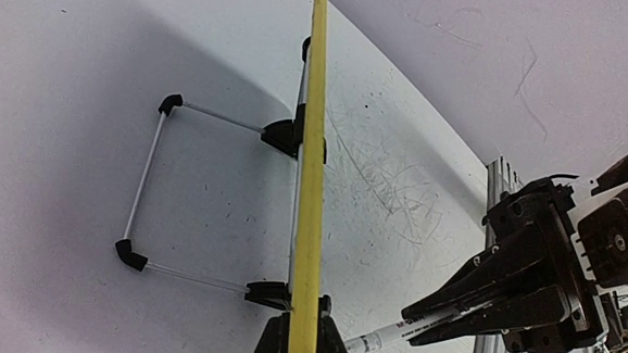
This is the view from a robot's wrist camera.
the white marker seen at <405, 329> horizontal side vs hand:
right
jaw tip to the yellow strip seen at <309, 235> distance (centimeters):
3
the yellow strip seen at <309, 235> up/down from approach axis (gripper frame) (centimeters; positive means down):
-3
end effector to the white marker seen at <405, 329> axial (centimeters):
4
